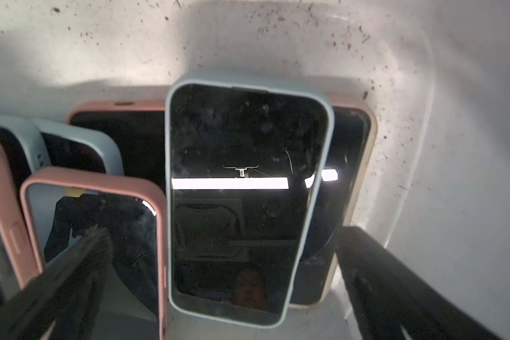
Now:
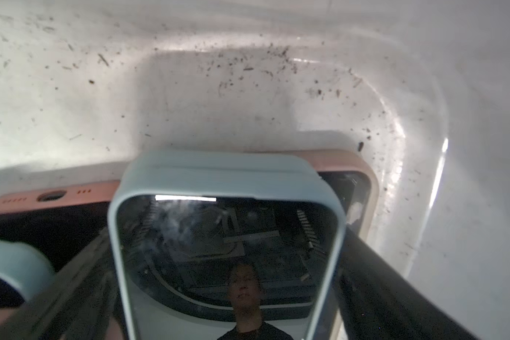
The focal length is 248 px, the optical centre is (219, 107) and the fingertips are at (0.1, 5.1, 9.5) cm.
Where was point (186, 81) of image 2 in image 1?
[233, 24]
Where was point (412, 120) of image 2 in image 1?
[408, 73]
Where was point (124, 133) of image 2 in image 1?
[183, 62]
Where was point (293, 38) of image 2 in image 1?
out of view
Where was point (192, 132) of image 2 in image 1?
[233, 67]
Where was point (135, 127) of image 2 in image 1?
[191, 58]
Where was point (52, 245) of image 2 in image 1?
[121, 143]
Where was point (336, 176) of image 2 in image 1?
[342, 112]
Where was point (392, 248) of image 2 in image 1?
[388, 192]
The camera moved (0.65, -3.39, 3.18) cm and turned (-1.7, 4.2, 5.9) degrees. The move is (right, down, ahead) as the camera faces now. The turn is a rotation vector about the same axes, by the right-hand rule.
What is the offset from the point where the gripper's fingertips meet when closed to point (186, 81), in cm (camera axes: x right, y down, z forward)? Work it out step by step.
Match in image 1: (233, 24)
Lens distortion: small, but non-square pixels can throw off triangulation
Depth by eye ~ 9.4 cm
Right of the camera = (x - centre x) * depth / focal length = (186 - 219) * 9.4 / 248 = -1.3 cm
Down from the camera = (y - centre y) * depth / focal length = (81 - 107) * 9.4 / 248 = -1.0 cm
From the fingertips = (right, down, depth) - fingertips = (-1.3, -1.0, 9.4) - (0.1, 5.1, 9.5) = (-1.4, -6.1, -0.1) cm
Between the fingers? no
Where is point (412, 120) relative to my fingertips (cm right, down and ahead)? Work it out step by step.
Match in image 1: (408, 73)
Lens distortion: small
With the camera's turn undone = (408, 73) rotated by (1.7, -4.2, -5.9) degrees = (377, 50)
Parallax in y = 50 - 120 = -70 px
Pixels from centre = 50 - 107 = -57 px
Depth = (focal length * move down - pixels from centre * move ahead) / parallax = (248 * (-3.39) - (-57) * 3.18) / (-70) = (-840.72 - (-181.26)) / (-70) = -659.46 / (-70) = 9.4 cm
Right of the camera = (x - centre x) * depth / focal length = (412 - 219) * 9.4 / 248 = 7.3 cm
Down from the camera = (y - centre y) * depth / focal length = (120 - 107) * 9.4 / 248 = 0.5 cm
From the fingertips = (right, down, depth) - fingertips = (7.3, 0.5, 9.4) - (0.1, 5.1, 9.5) = (7.2, -4.6, -0.1) cm
Between the fingers? no
